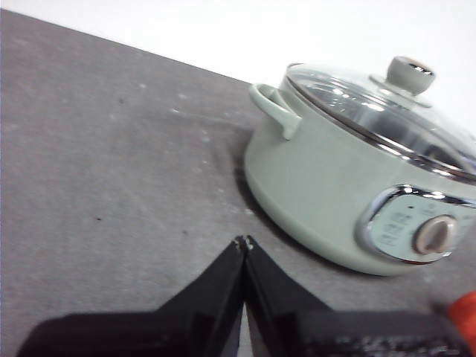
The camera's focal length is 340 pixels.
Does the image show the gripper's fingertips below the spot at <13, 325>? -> No.
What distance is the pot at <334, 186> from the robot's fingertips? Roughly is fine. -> 18 cm.
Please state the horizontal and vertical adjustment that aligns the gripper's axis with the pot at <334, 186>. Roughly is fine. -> 8 cm right, 4 cm down.
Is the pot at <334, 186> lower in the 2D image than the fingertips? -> No.
